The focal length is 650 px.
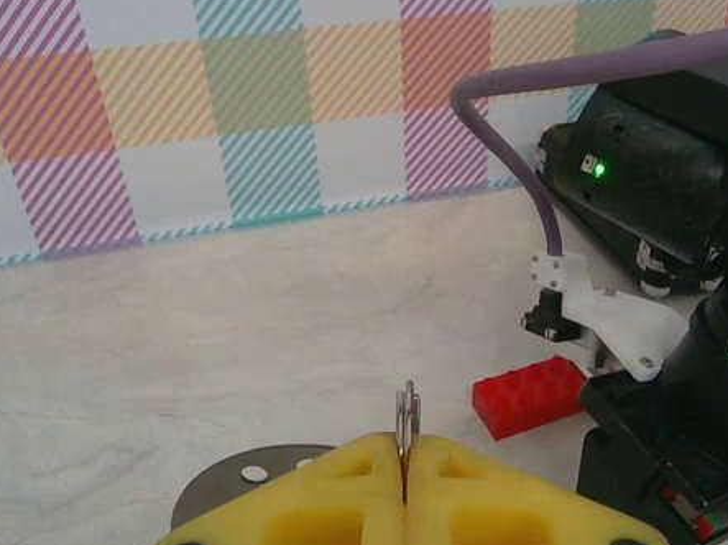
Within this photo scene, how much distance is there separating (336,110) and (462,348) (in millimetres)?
268

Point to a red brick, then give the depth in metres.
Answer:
[531, 396], 0.384 metres

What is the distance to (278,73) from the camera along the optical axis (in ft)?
1.855

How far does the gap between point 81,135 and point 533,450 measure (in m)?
0.445

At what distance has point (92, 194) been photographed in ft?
1.934

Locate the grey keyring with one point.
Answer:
(406, 412)

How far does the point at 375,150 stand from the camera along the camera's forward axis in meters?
0.626

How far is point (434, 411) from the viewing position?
1.332 ft

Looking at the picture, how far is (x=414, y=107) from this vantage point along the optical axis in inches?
24.02

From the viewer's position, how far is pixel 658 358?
0.265 meters

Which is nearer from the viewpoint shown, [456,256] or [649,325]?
[649,325]

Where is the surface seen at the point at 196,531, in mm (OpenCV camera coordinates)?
(-17, 27, 70)

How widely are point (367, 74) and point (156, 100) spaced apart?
186 millimetres

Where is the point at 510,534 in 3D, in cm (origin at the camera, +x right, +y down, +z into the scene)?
(1.7, 3.0, 7.4)

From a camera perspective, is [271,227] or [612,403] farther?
[271,227]

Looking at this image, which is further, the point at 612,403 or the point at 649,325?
the point at 649,325

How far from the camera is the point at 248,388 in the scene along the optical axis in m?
0.433

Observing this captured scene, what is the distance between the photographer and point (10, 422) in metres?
0.421

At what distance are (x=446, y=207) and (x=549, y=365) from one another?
242mm
